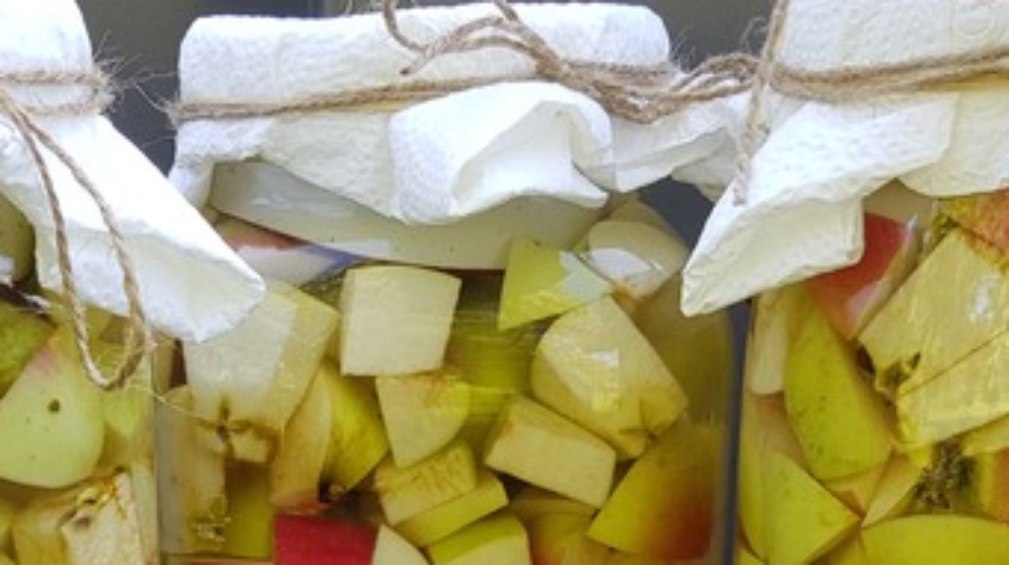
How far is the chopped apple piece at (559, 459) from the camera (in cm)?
65.5
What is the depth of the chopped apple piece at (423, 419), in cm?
64.6
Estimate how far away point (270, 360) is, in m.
0.65
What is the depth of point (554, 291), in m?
0.65
